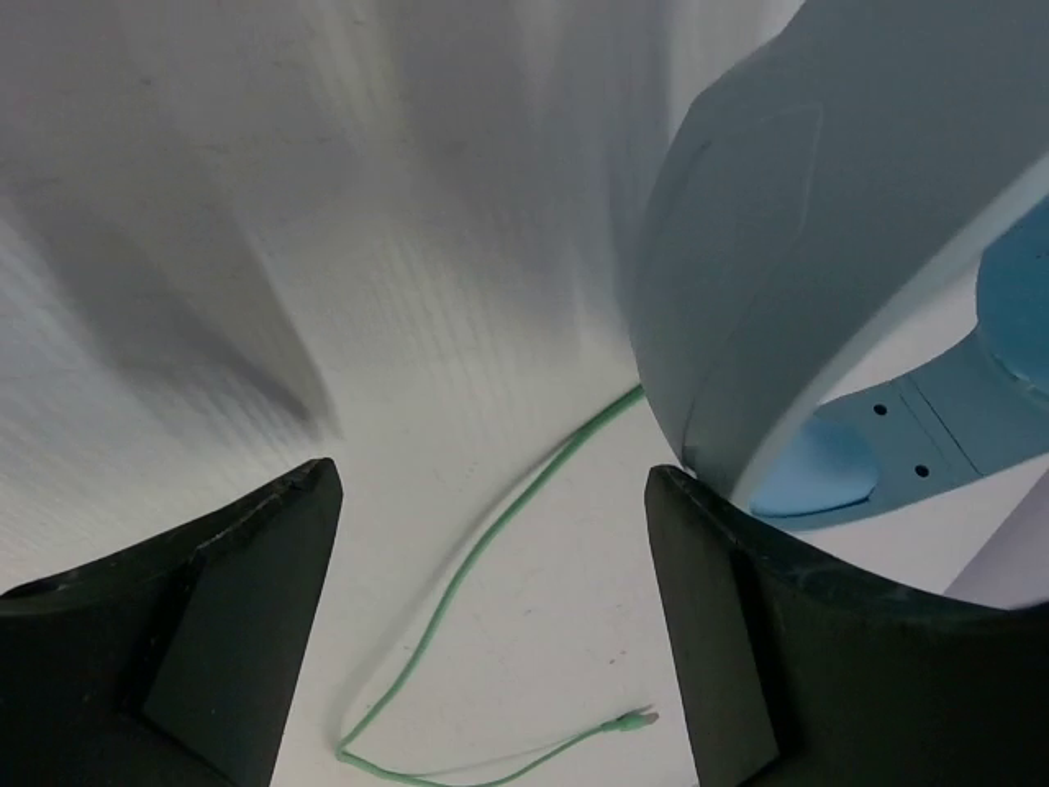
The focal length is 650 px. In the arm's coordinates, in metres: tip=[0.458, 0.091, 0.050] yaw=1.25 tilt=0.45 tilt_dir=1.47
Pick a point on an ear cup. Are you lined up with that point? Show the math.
Ear cup: pixel (787, 279)
Spot straight below the gripper: (450, 403)
Offset right in the image ~ 0.033 m
Offset up in the image ~ 0.065 m
Image right, in the arm's axes = (cos(yaw), sin(yaw)) = (cos(1.25), sin(1.25)) = (0.315, 0.949)
Image up, in the arm's axes = (-sin(yaw), cos(yaw)) = (-0.949, 0.315)
Move = offset right * image right + offset up * image up = 0.033 * (0.315, 0.949) + 0.065 * (-0.949, 0.315) = (-0.051, 0.052) m
Goal = tip + move = (0.458, 0.091) + (-0.051, 0.052) = (0.407, 0.143) m
Distance to move = sqrt((-0.051)**2 + 0.052**2) = 0.073 m
Lined up (within 0.02 m)? 0.073 >= 0.02, so no
